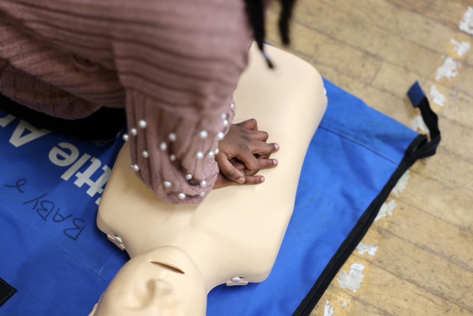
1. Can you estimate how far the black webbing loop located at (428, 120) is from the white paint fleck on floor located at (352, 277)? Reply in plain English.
The Euclidean distance from the white paint fleck on floor located at (352, 277) to the black webbing loop located at (428, 120) measures 0.396 m.
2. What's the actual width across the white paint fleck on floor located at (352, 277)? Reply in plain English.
The width of the white paint fleck on floor located at (352, 277) is 0.048 m.
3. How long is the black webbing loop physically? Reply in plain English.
Physically, the black webbing loop is about 0.166 m in length.
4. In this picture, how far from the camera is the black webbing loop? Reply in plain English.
From the viewpoint of this photo, the black webbing loop is 1.201 m away.
